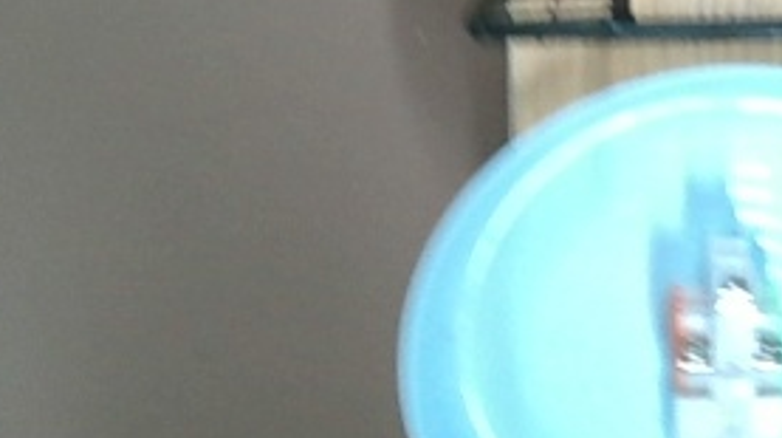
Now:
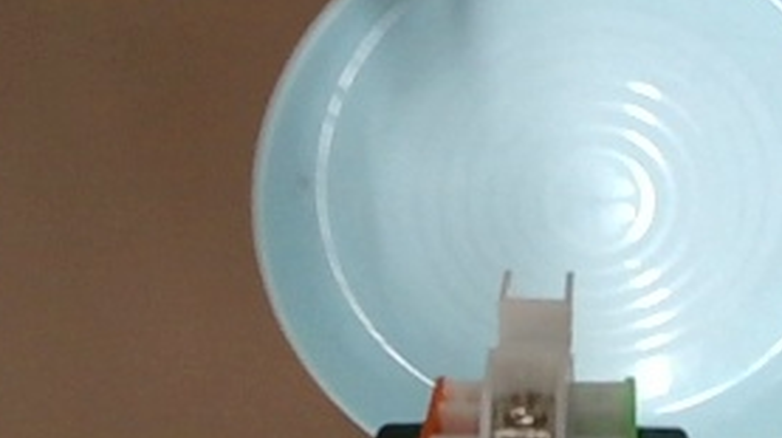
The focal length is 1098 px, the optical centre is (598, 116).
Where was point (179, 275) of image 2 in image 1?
[316, 388]
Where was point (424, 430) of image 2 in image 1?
on the gripper
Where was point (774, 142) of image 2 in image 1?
out of view
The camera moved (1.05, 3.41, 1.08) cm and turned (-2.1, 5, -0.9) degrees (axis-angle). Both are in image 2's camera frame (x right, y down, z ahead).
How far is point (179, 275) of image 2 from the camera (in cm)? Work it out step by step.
Match in image 1: (316, 388)
Lens distortion: small
With the camera's turn undone = (316, 388) rotated by (2.1, -5, 0.9) degrees = (210, 347)
Parallax in y = 347 − 275 = 72 px
Pixels from centre = 347 − 116 = 231 px
Depth = (focal length × move down − pixels from centre × move ahead) / parallax = (1098 × 3.41 − 231 × 1.08) / 72 = (3744.18 − 249.48) / 72 = 3494.7 / 72 = 48.5 cm
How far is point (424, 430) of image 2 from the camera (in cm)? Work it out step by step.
Match in image 1: it moves with the camera, so can't triangulate
Depth ≈ 15.4 cm
